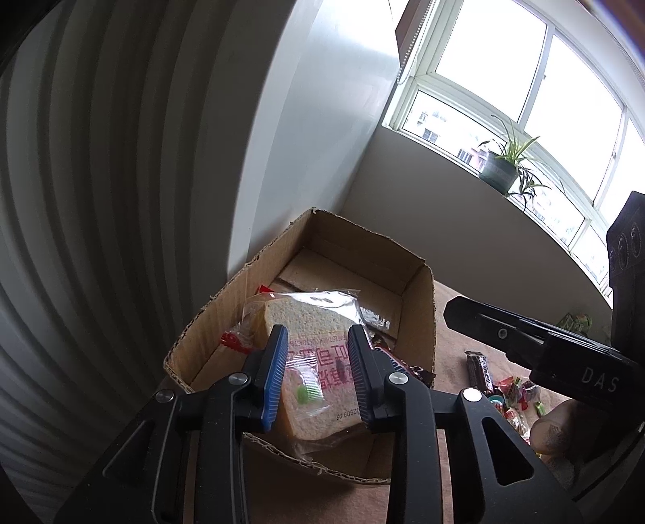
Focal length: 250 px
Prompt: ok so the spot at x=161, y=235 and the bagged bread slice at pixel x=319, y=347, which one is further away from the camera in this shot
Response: the spot at x=161, y=235

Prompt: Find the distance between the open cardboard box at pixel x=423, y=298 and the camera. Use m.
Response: 0.258 m

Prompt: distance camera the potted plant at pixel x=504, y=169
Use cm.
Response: 60.7 cm

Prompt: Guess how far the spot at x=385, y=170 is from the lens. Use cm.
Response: 69.8 cm

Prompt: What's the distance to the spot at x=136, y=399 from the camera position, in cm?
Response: 30.0 cm

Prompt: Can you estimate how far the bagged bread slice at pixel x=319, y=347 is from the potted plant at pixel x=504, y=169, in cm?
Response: 85.5 cm

